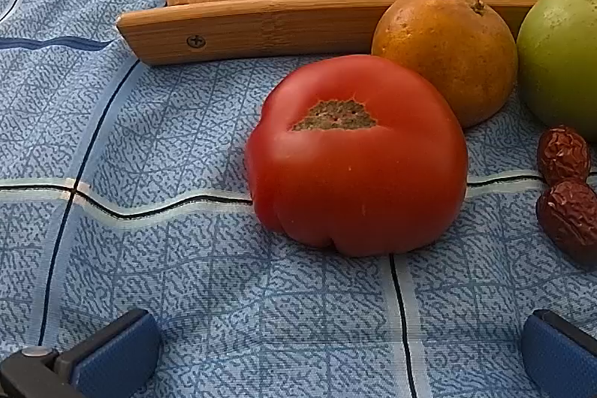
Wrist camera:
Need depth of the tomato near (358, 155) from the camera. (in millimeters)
About 147 mm
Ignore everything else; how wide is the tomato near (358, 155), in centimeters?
About 6.3 cm
